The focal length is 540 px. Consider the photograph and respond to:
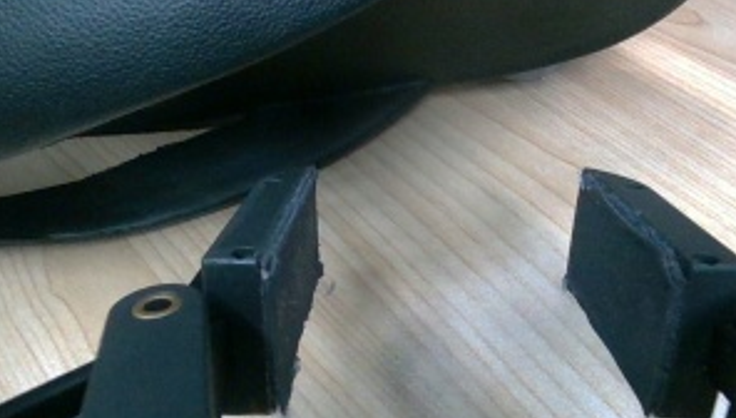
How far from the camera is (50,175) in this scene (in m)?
0.170

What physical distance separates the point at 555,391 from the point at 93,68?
12.2 cm

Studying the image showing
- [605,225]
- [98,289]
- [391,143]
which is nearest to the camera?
[605,225]

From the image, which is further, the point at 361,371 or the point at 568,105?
the point at 568,105

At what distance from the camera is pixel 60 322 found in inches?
5.70

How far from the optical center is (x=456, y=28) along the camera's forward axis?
0.472ft

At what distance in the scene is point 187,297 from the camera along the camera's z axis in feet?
0.216

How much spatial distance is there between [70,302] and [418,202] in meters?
0.099

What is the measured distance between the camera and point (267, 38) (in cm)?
9.3

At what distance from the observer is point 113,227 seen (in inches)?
6.05

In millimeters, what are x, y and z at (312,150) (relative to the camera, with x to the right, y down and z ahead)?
(-17, -18, 166)

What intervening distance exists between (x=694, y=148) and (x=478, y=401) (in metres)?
0.112

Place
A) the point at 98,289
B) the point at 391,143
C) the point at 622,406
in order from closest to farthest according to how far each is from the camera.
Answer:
the point at 622,406 < the point at 98,289 < the point at 391,143

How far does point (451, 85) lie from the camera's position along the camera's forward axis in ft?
0.610

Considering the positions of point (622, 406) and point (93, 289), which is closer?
point (622, 406)

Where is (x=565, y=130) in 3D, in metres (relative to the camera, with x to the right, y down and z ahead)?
(0.066, -0.026, 0.175)

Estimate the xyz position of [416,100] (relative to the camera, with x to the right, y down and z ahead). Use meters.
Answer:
(0.016, -0.036, 0.178)

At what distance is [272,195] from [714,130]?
160 mm

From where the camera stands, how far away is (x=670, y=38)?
199 millimetres

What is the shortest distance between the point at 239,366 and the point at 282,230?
0.061 ft

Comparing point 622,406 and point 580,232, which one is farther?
point 622,406

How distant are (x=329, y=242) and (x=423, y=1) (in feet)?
0.229

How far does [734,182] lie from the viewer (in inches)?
6.44
